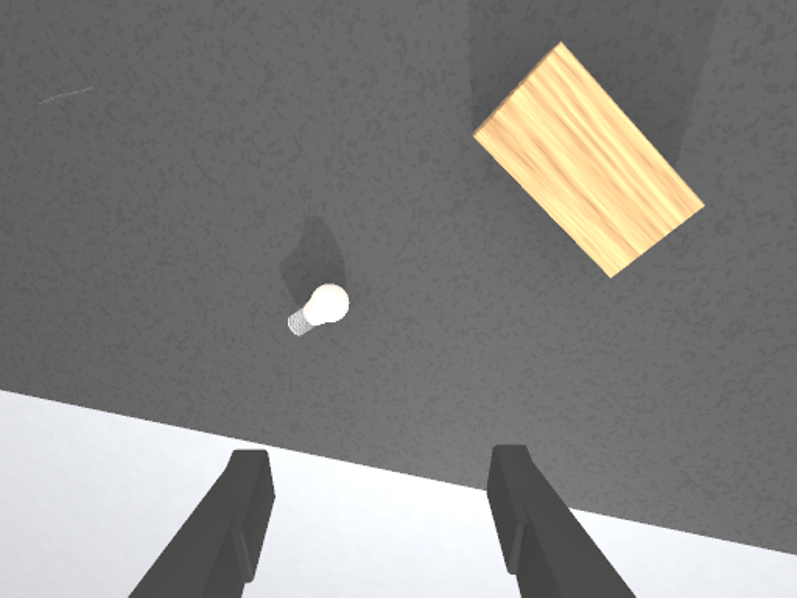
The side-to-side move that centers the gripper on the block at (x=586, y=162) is 2.9 in to the right.
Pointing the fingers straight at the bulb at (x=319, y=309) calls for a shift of 1.2 in to the left and 0.0 in up.
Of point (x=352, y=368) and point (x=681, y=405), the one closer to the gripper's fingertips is point (x=352, y=368).
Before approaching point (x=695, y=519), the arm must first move 7.1 in to the right and 5.0 in down.
